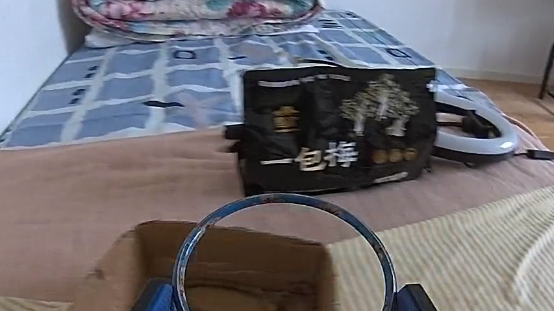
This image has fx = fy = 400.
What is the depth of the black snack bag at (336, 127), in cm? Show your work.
Physical span ≈ 14.3 cm
Endpoints: (336, 66), (337, 190)
Span in pixels = √((337 - 336)² + (190 - 66)²) = 124 px
Depth = focal length × physical span / span in pixels = 400 × 14.3 / 124 = 46.1 cm
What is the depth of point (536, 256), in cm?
38.1
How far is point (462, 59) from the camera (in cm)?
184.5
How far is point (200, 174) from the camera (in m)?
0.49
